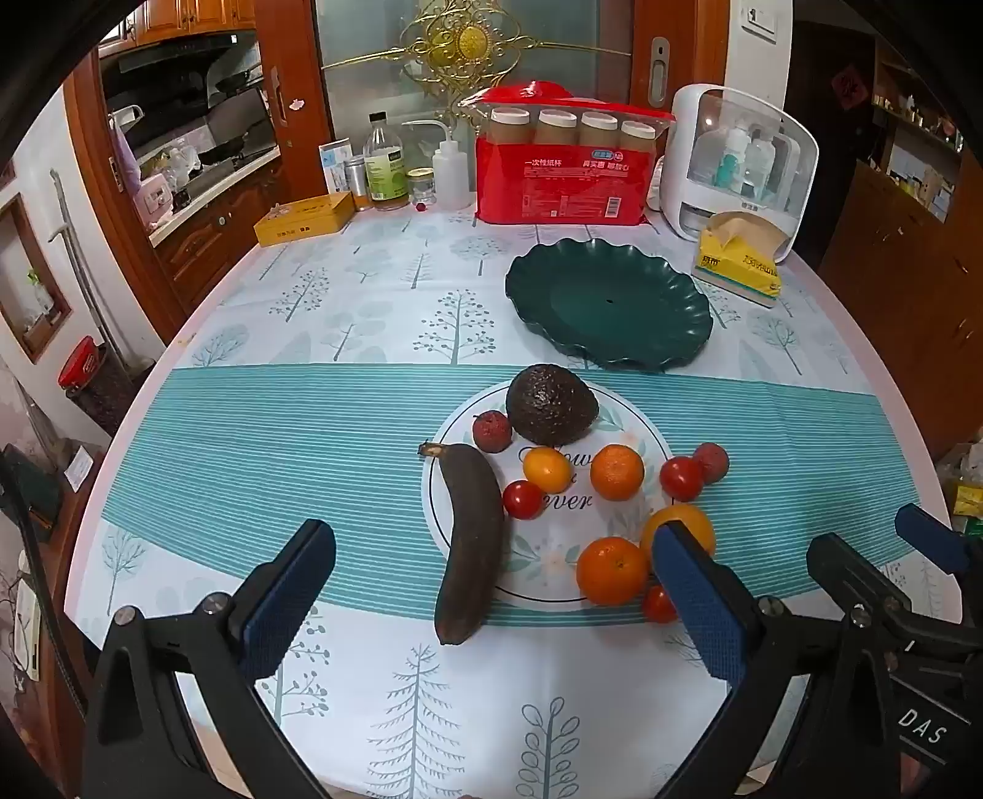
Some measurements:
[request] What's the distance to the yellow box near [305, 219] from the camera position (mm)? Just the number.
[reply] 551
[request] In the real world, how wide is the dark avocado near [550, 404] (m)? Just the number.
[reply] 0.069
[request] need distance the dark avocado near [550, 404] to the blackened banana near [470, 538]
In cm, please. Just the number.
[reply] 10.9
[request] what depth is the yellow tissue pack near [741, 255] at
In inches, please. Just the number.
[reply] 16.1
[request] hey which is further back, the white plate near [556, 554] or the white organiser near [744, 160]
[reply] white organiser
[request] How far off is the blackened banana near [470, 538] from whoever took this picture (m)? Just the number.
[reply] 0.225
